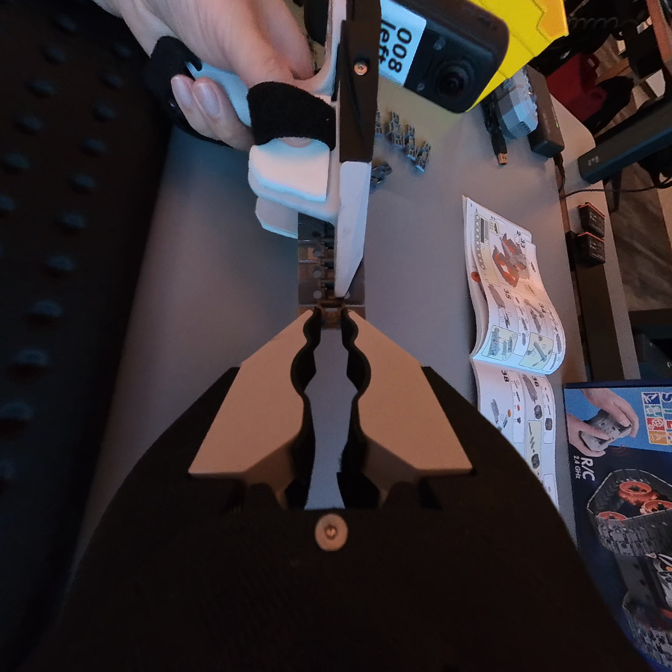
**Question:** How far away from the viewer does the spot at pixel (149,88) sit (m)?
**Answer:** about 0.152 m

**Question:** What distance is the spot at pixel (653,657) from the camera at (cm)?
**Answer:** about 23.5 cm

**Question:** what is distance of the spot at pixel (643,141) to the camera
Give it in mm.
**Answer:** about 425 mm

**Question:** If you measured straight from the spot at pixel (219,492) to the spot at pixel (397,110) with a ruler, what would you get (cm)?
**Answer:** about 36.3 cm

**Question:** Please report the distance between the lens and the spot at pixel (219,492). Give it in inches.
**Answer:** about 2.4 in

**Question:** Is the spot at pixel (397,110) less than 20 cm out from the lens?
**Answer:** no

